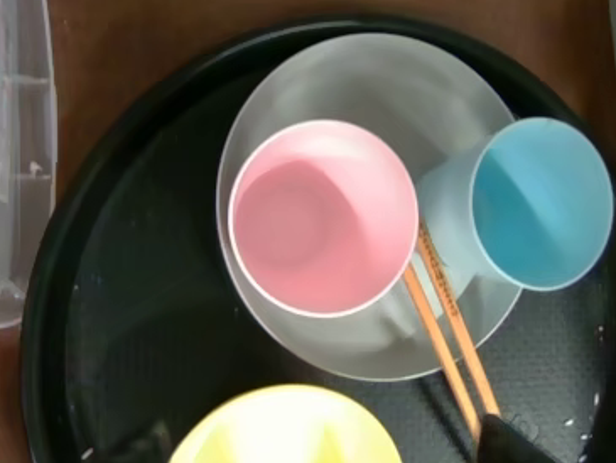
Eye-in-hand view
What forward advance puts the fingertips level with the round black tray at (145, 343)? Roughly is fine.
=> Approximately 16 cm.
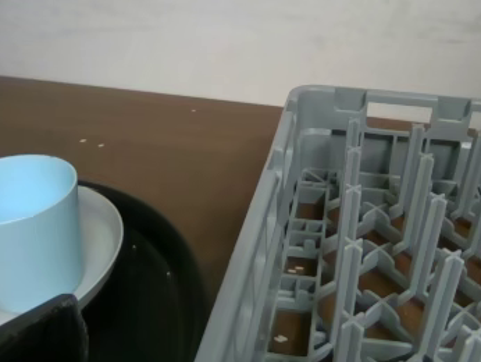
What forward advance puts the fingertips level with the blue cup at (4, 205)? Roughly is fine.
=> Approximately 19 cm.
